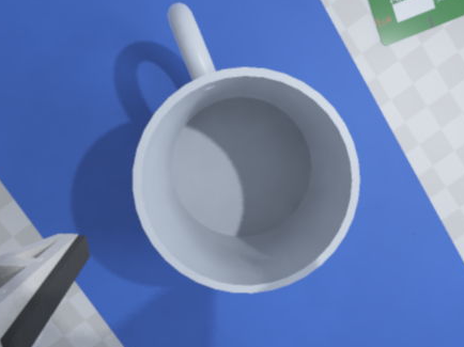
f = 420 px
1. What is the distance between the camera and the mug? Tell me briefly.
In this image, the depth of the mug is roughly 10 inches.
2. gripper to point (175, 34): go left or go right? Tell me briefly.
To line up with point (175, 34), the gripper must shift left.
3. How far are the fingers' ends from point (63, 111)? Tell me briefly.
The gap between the jaw tips and point (63, 111) is about 8 inches.
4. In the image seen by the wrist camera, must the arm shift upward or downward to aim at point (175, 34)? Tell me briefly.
Per the wrist feed, pointing the jaws at point (175, 34) needs a move up.
